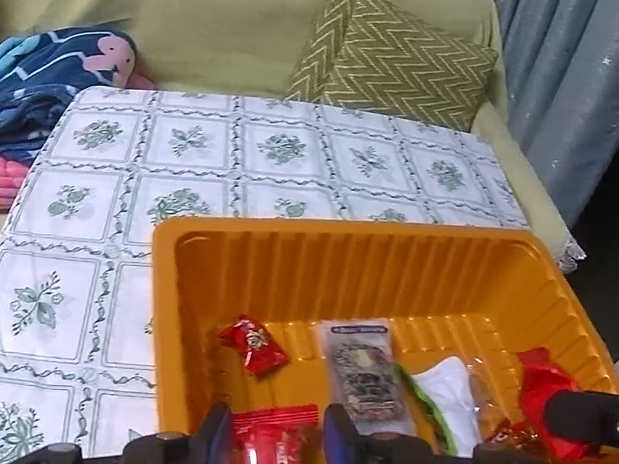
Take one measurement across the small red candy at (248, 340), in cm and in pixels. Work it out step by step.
True span ≈ 3.7 cm
Edge pixels: (234, 323), (274, 372)
Span in pixels = √((274 - 234)² + (372 - 323)²) = 63 px
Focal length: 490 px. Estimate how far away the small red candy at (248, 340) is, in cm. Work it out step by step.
Depth = focal length × true span / span in pixels = 490 × 3.7 / 63 = 28.8 cm
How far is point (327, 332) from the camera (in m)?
0.299
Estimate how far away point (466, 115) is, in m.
1.037
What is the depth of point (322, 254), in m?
0.298
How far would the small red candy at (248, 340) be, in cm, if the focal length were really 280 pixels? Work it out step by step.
Depth = focal length × true span / span in pixels = 280 × 3.7 / 63 = 16.4 cm
